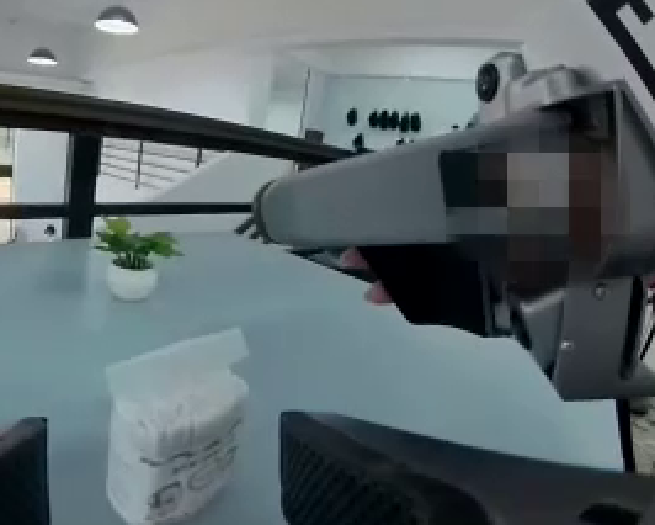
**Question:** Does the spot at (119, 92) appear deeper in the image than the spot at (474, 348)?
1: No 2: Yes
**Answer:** 2: Yes

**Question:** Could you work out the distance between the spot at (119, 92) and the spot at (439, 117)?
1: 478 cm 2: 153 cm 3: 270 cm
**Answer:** 1: 478 cm

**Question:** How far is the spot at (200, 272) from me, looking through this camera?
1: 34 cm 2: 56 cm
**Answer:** 2: 56 cm

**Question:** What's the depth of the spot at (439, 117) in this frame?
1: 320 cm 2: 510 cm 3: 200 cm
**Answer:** 2: 510 cm

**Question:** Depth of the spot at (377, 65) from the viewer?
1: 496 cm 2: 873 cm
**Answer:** 1: 496 cm

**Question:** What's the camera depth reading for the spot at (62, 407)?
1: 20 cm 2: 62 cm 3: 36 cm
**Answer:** 1: 20 cm

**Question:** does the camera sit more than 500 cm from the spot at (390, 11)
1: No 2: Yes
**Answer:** 1: No

